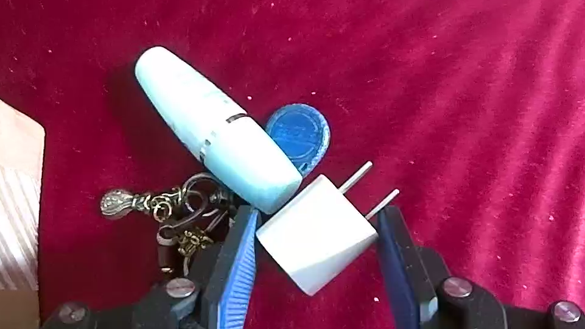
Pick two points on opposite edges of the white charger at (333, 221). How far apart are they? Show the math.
True size: about 2.8 cm
Endpoints: (304, 189), (361, 253)
Size in the image = sqrt((361 - 304)^2 + (253 - 189)^2) = 86 px
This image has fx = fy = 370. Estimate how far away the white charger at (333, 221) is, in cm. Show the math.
Distance = focal length * true size / size in the image = 370 * 2.8 / 86 = 12.0 cm
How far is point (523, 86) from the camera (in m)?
0.159
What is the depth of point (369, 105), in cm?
15.7
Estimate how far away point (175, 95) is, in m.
0.139
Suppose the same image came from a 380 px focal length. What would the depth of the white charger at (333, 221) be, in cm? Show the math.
Distance = focal length * true size / size in the image = 380 * 2.8 / 86 = 12.4 cm
